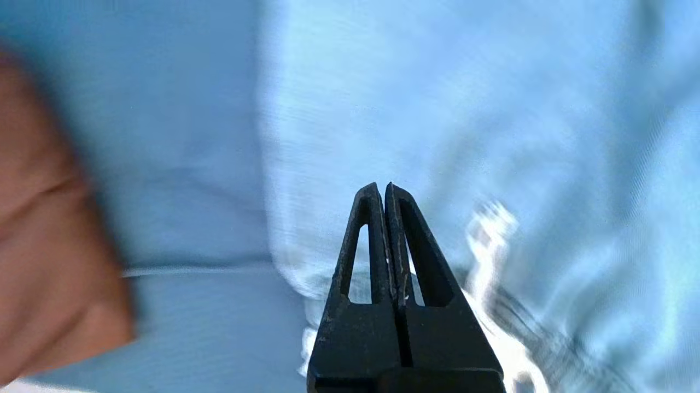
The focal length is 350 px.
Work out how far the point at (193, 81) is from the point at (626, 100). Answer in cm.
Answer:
It comes to 28.5 centimeters.
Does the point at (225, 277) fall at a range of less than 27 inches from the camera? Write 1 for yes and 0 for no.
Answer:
1
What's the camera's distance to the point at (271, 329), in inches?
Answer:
11.0 inches, roughly.
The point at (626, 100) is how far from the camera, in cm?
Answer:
Maybe 20.6 centimeters.
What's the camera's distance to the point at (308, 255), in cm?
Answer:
Estimated at 24.9 centimeters.
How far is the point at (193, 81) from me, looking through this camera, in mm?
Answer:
About 255 millimeters from the camera.
